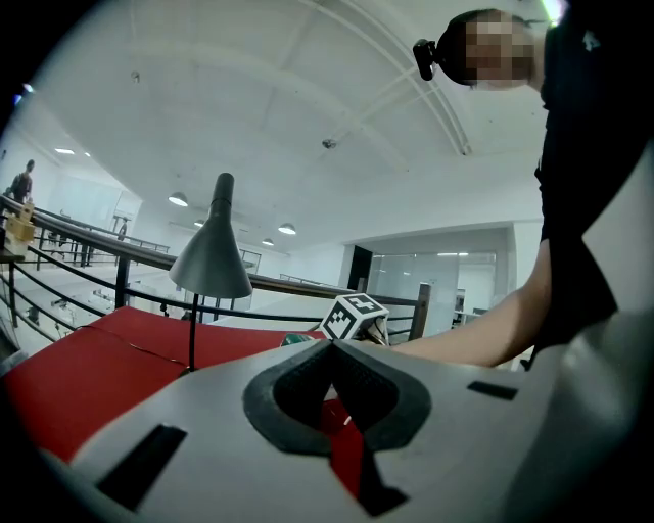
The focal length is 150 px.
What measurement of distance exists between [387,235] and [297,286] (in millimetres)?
2479

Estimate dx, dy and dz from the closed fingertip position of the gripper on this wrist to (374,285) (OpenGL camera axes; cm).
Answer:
(163.4, -79.8, -511.3)

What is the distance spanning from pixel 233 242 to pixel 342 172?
149.44 inches

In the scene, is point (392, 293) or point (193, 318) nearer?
point (193, 318)

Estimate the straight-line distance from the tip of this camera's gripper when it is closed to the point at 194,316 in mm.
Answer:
348

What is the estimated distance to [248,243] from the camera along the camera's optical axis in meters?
6.27

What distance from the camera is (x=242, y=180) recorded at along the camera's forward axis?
407.3cm

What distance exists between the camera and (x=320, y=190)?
4204mm

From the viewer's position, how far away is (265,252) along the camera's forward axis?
6.47 metres

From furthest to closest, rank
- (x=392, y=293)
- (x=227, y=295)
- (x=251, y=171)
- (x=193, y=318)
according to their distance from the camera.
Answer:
(x=392, y=293)
(x=251, y=171)
(x=193, y=318)
(x=227, y=295)

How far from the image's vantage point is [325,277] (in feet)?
16.09

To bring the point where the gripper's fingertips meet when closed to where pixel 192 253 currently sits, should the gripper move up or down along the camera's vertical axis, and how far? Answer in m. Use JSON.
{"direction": "up", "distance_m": 0.065}

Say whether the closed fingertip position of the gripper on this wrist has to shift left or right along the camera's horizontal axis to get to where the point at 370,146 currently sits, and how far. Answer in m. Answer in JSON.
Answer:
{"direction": "right", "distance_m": 0.812}

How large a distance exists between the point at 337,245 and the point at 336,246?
47 millimetres

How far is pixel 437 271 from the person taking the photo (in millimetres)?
3684

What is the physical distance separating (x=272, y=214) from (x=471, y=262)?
681.7cm

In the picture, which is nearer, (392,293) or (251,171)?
(251,171)

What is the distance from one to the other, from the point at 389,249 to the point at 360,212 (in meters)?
1.64

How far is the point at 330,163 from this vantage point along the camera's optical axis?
10.436 feet

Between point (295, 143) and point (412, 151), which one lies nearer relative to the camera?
point (412, 151)

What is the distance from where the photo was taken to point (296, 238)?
21.058 ft

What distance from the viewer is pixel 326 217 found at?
4859mm

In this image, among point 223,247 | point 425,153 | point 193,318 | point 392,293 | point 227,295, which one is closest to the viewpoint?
point 227,295

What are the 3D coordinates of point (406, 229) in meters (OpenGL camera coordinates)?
(1.410, 0.574, -2.563)

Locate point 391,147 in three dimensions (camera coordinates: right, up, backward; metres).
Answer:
(1.204, 2.133, -2.382)

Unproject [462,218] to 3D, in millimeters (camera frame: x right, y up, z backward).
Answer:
(1943, 624, -1765)

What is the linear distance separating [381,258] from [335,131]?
165.88 inches
